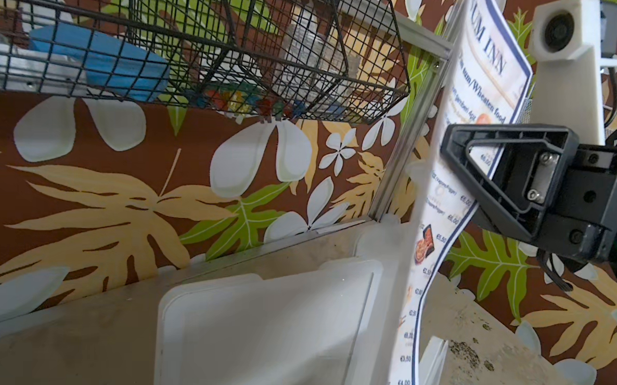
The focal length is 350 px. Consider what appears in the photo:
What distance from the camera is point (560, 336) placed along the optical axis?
60.3 cm

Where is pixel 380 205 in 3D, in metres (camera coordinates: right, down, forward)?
(0.185, 0.031, 0.864)

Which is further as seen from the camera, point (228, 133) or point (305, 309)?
point (228, 133)

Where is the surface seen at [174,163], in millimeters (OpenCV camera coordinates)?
(-156, -30, 473)

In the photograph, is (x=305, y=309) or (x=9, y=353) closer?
(x=305, y=309)

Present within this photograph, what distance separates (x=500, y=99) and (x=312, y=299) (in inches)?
7.01

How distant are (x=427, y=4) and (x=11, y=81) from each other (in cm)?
60.9

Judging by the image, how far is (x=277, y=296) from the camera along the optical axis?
24.0cm

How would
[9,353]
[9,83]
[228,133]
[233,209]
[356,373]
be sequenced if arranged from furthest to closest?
[233,209] → [228,133] → [9,353] → [356,373] → [9,83]

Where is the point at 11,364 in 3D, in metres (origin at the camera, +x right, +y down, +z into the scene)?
(-0.268, 0.152, 0.375)

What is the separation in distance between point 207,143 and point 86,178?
13.0 centimetres

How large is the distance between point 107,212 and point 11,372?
161 mm

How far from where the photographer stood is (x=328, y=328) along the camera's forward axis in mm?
280

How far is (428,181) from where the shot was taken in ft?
0.504

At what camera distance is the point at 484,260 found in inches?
27.86

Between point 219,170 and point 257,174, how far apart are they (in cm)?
6.4

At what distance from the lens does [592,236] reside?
16.4 cm

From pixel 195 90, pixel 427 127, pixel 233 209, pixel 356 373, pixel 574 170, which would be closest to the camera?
pixel 574 170

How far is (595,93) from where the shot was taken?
184 millimetres

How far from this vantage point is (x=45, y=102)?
0.364m

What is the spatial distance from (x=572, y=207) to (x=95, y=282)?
0.521 m

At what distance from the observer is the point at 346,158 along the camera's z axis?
70.2 cm

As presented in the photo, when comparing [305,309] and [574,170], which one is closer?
[574,170]
